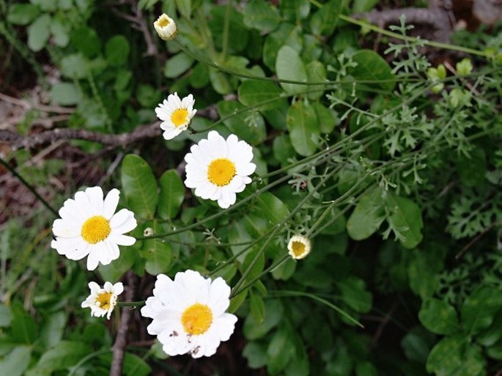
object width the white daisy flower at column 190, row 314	1.4 inches
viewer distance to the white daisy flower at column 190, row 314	15.1 inches
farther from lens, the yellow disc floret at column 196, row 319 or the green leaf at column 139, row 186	The green leaf
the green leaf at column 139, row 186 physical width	0.6 inches
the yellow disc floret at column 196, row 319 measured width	0.5 inches
